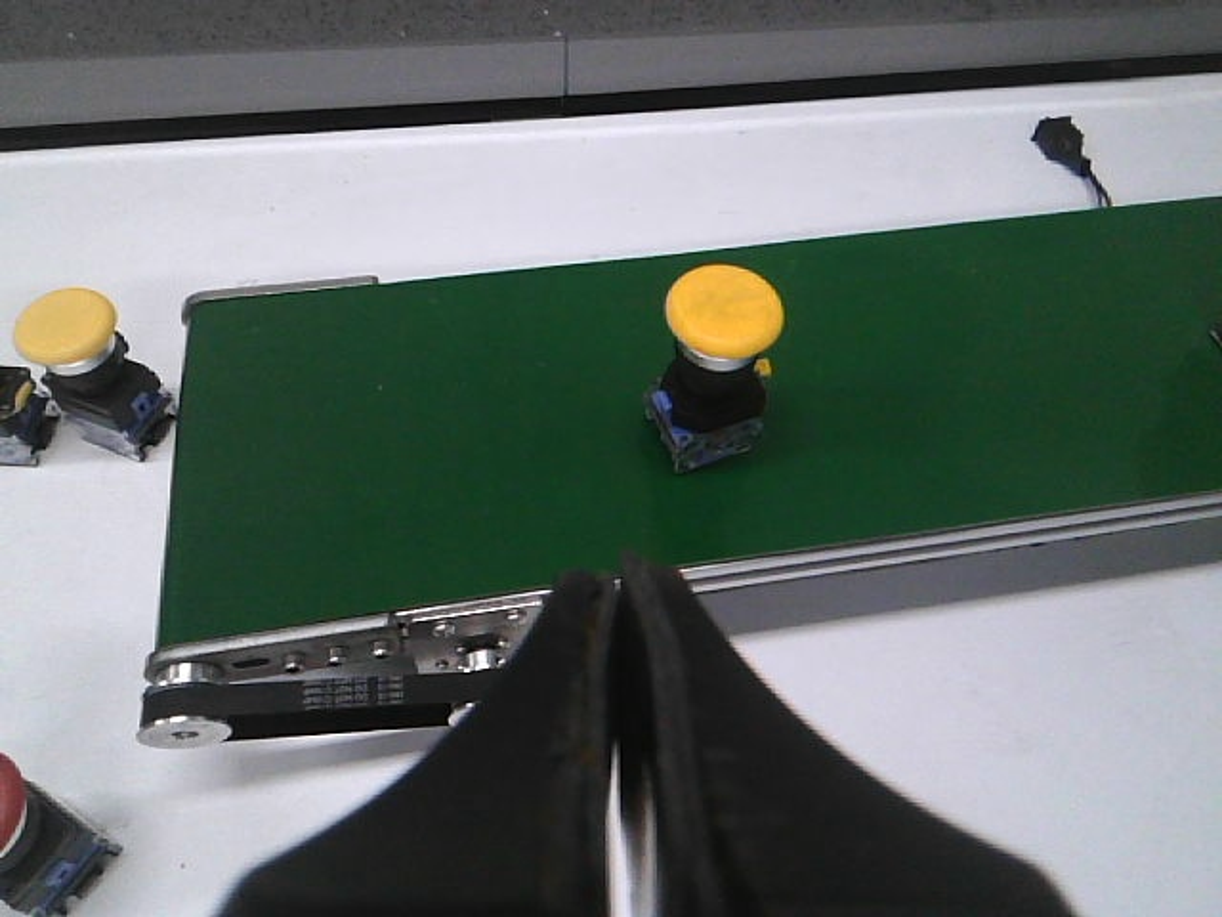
In reality, the yellow button seen at (722, 310) is 36 mm wide.
The red button seen at (10, 778) appears at a camera distance of 277 mm.
The yellow button seen at (722, 310) has a depth from the camera of 296 mm.
The yellow button seen at (722, 310) and the red button seen at (10, 778) are 255 mm apart.
